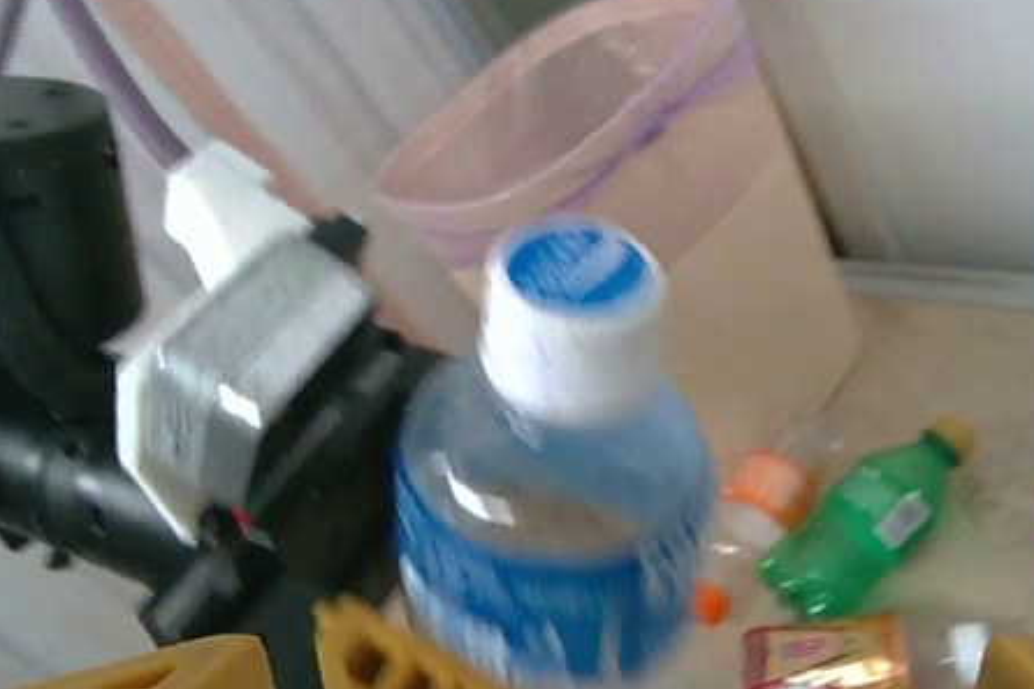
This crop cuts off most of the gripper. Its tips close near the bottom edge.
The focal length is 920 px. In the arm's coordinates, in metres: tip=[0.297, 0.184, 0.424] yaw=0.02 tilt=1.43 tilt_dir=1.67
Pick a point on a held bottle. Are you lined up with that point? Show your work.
Held bottle: pixel (555, 520)
Spot straight below the gripper: below the image
Gap right in the image ≈ -0.030 m
Gap up in the image ≈ 0.060 m
Image right, in the arm's axes = (cos(yaw), sin(yaw)) = (cos(0.02), sin(0.02)) = (1.000, 0.020)
Image up, in the arm's axes = (-sin(yaw), cos(yaw)) = (-0.020, 1.000)
Move = gap right × image right + gap up × image up = -0.030 × (1.000, 0.020) + 0.060 × (-0.020, 1.000) = (-0.031, 0.059) m
Goal = tip + move = (0.297, 0.184) + (-0.031, 0.059) = (0.266, 0.243) m
Distance to move = √((-0.031)² + 0.059²) = 0.067 m
Lined up (within 0.02 m)? 0.067 ≥ 0.02, so no
